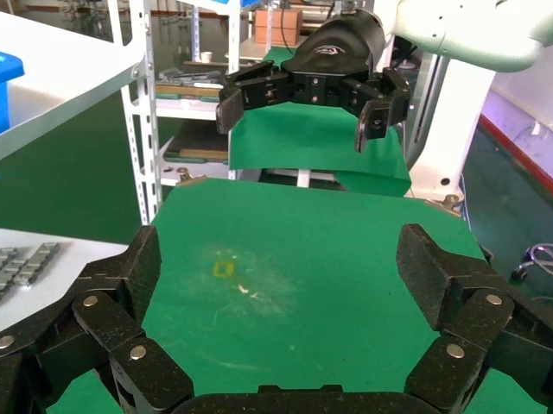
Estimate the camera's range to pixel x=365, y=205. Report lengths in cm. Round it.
79 cm
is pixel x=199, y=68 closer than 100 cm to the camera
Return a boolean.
false
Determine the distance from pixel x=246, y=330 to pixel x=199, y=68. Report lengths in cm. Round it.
173 cm
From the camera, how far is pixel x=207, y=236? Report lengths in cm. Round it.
66 cm
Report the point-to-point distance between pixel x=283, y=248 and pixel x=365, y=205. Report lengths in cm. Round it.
24 cm
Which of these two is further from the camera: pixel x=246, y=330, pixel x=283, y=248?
pixel x=283, y=248
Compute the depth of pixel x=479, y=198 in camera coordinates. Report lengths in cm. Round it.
261 cm
